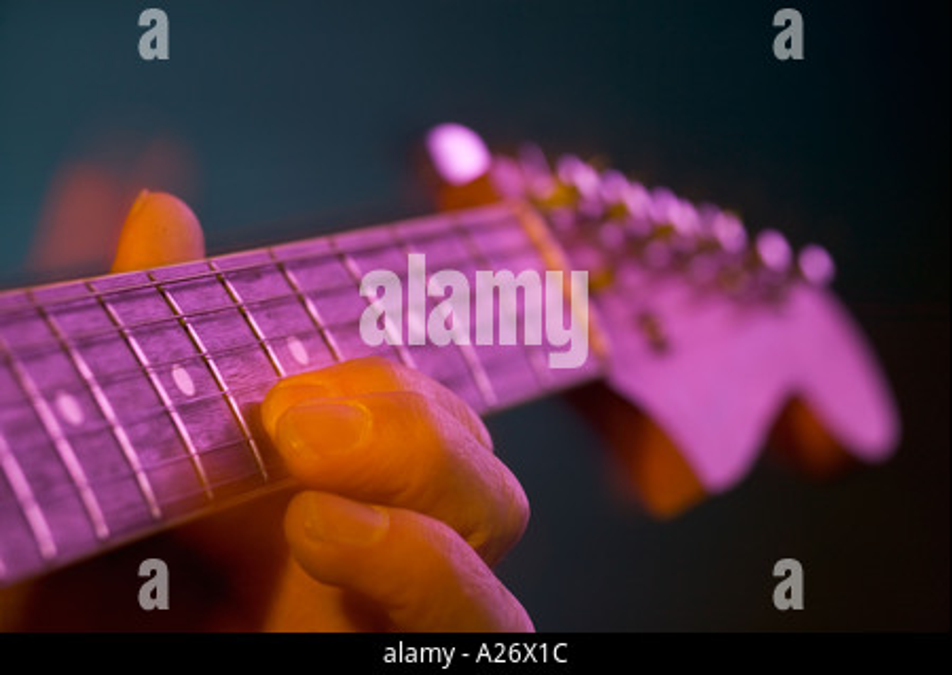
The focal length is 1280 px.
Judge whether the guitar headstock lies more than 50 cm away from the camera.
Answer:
Nope.
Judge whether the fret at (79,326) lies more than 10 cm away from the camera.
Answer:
Yep.
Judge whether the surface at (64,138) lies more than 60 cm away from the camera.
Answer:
Nope.
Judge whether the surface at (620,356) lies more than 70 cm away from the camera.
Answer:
Nope.
